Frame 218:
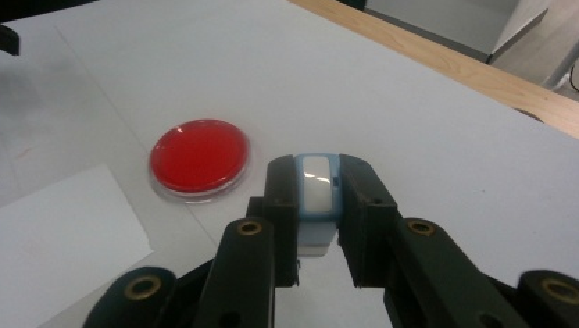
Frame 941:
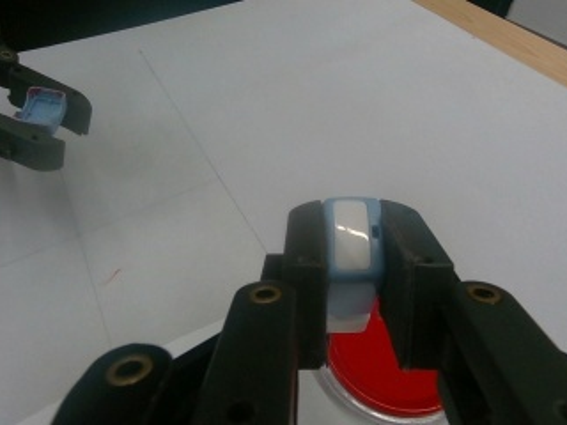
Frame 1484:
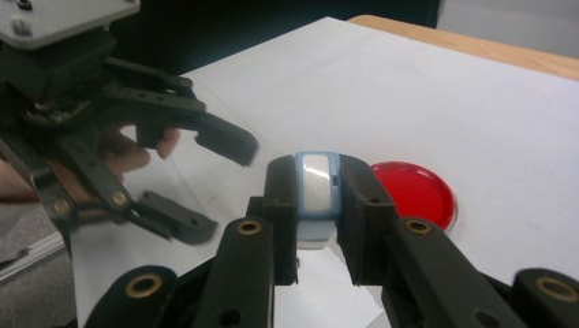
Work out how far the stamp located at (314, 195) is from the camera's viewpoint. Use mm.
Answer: 91 mm
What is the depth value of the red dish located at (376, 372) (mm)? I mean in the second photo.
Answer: 166 mm
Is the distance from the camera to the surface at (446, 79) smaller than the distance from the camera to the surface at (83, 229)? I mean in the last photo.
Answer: no
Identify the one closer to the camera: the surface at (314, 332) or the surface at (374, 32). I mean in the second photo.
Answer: the surface at (314, 332)
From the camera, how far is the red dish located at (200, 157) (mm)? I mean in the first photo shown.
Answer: 234 mm
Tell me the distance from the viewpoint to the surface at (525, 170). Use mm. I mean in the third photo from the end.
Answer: 244 mm
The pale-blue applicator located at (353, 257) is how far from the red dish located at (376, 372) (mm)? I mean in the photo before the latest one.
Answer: 100 mm
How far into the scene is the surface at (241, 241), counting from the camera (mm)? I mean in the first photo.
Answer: 66 mm
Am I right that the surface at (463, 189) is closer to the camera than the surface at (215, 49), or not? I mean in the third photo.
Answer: yes
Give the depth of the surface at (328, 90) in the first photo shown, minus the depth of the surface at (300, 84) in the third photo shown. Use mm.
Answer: -85 mm
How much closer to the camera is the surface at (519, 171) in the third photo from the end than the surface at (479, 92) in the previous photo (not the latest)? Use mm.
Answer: 70 mm
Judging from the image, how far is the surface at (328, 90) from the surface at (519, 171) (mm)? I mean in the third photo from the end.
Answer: 182 mm
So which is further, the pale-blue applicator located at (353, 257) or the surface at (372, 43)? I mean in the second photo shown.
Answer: the surface at (372, 43)
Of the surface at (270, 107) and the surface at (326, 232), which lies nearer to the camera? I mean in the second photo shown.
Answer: the surface at (326, 232)
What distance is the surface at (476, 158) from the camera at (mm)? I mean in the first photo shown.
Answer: 251 mm
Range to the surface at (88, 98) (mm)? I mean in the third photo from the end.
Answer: 304 mm
